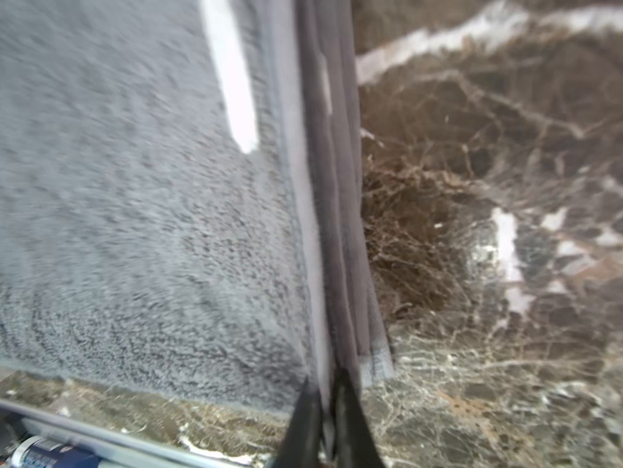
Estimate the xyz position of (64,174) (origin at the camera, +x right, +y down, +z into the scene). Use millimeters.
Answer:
(-94, -22, 107)

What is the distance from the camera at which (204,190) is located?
3.63 inches

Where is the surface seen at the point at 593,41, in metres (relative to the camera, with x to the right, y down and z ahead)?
(0.074, -0.047, 0.064)

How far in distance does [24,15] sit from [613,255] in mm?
204

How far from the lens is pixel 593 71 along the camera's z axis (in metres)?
0.07

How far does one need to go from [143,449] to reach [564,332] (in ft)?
1.03

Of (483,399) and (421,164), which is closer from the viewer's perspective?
(421,164)

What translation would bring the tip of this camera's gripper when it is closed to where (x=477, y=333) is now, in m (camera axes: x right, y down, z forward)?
(0.061, -0.013, 0.006)

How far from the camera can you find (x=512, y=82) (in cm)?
7.2

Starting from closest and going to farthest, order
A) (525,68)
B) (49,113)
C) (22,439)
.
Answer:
(525,68)
(49,113)
(22,439)

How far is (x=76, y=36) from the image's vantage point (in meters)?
0.09

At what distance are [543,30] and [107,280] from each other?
6.99 inches

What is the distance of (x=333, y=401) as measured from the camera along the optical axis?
0.08 metres

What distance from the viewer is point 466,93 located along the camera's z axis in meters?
0.08

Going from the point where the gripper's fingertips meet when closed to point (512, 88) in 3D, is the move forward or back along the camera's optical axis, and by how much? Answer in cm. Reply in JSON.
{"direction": "back", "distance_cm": 2.1}

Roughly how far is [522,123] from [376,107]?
0.144 feet

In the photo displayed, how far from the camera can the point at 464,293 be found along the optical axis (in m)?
0.10

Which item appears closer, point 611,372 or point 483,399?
point 611,372

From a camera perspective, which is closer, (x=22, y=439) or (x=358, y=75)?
(x=358, y=75)

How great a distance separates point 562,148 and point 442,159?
0.108 feet

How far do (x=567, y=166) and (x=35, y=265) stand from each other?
221 millimetres

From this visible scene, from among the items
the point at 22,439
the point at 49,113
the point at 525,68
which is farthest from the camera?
the point at 22,439

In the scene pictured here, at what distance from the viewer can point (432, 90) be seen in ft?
0.26

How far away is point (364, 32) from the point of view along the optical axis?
8.1 cm

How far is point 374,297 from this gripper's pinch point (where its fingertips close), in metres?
0.04

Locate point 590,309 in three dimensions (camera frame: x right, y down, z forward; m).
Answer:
(0.096, 0.024, 0.084)

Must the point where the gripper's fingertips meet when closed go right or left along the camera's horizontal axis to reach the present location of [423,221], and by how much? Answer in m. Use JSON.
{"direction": "right", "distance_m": 0.036}
